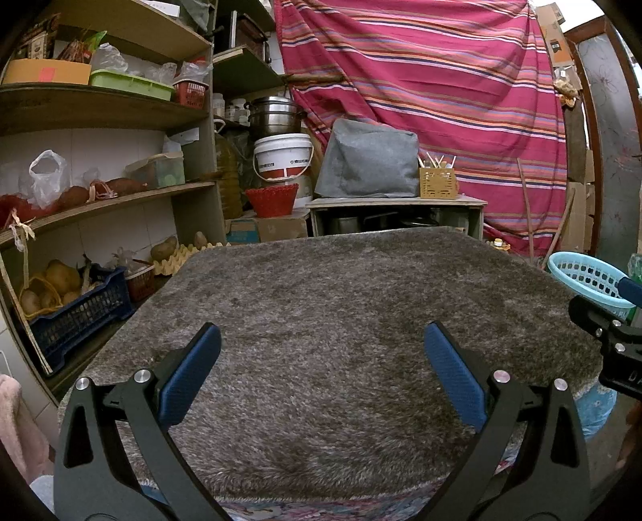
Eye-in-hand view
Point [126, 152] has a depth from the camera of 63.4 centimeters.
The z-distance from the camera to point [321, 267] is 46.9 centimeters.
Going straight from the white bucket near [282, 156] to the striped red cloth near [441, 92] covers 95.9 centimeters.
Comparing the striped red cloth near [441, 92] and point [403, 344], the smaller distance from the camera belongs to point [403, 344].
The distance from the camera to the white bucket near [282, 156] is 109.7 centimeters.
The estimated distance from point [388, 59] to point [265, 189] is 101.0 centimeters.
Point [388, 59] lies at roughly 101.2 centimeters from the camera.
